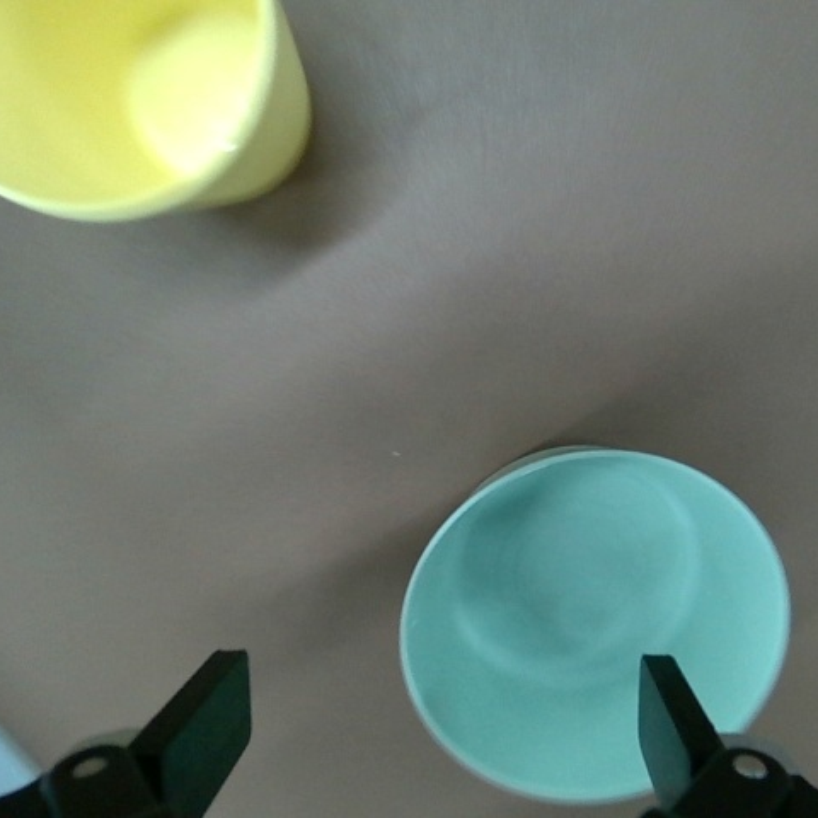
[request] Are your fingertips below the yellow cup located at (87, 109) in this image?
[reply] Yes.
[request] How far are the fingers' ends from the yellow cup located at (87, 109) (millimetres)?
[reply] Close to 173 millimetres.
